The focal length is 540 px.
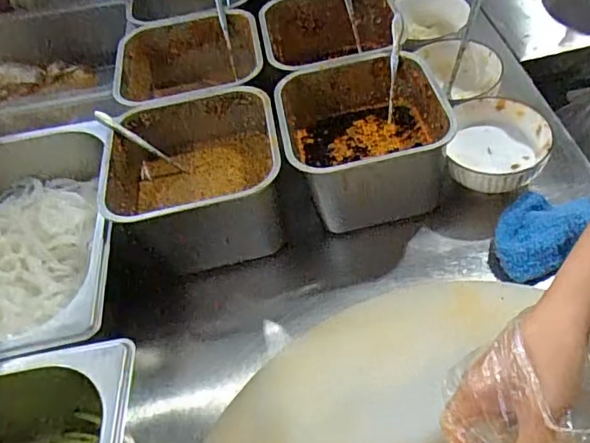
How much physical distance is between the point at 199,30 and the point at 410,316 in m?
0.441

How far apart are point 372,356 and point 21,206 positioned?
39.3 centimetres

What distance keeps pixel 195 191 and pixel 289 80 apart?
0.483ft

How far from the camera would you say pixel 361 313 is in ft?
1.562

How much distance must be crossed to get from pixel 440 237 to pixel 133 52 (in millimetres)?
430

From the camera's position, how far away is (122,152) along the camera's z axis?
55.4 cm

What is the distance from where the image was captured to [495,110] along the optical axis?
562 mm

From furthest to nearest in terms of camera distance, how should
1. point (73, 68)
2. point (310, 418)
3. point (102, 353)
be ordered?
1. point (73, 68)
2. point (310, 418)
3. point (102, 353)

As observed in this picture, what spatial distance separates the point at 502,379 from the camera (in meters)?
0.332

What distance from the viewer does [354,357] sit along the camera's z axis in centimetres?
46.6

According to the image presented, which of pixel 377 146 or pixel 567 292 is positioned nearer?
pixel 567 292

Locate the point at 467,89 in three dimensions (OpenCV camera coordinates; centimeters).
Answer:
(21.1, -16.0, 62.4)

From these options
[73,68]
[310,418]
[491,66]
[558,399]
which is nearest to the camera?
[558,399]

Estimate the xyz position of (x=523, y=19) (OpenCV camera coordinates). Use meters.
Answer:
(0.331, -0.291, 0.725)

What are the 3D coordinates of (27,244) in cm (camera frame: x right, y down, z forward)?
(-24.7, 2.1, 54.9)

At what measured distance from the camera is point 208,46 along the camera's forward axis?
686 millimetres

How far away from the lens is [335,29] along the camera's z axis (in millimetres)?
688

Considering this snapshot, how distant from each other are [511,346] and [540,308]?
3.4cm

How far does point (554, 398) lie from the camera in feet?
1.028

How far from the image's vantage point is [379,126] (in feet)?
1.878

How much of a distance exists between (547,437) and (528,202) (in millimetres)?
254

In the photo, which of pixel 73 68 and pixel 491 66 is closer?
pixel 491 66

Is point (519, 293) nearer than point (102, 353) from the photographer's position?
No
